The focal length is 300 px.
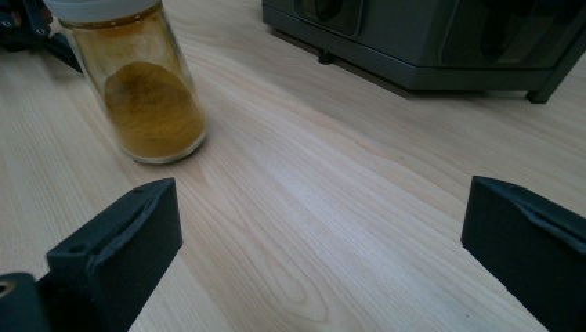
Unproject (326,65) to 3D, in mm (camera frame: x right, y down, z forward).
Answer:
(33, -96, 287)

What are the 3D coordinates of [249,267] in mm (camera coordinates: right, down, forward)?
(-22, 51, 151)

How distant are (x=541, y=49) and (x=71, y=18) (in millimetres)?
291

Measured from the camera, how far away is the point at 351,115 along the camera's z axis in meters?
0.234

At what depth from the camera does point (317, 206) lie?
0.176 m

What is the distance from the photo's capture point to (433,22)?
19.8 cm

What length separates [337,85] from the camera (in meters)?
0.264

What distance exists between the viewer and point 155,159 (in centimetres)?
19.1

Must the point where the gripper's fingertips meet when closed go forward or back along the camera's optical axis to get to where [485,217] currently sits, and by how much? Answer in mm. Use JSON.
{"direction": "back", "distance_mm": 28}

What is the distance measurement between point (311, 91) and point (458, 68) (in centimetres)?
11.3

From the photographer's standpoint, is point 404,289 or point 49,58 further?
point 49,58

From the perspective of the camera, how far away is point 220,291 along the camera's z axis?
0.143m

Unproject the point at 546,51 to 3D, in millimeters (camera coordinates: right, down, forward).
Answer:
(184, -82, 216)

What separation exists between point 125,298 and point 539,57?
0.289 meters

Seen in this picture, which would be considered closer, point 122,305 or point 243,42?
point 122,305

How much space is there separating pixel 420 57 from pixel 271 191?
14.6 centimetres

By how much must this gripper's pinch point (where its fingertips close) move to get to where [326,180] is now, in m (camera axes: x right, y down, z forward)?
(0.013, 0.003, 0.077)

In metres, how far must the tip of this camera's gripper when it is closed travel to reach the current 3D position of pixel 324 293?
0.062

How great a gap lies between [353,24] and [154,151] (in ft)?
0.595

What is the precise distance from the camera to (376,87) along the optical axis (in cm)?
26.1

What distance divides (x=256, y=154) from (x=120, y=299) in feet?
0.481

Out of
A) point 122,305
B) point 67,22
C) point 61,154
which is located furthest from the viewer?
point 61,154

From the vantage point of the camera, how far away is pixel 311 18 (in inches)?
10.80

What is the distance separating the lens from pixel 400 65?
9.18 inches

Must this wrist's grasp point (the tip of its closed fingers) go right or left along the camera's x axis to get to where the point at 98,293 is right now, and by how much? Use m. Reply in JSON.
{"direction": "left", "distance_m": 0.046}

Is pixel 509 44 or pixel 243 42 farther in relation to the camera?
pixel 243 42

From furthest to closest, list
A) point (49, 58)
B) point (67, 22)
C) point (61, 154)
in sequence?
point (49, 58), point (61, 154), point (67, 22)
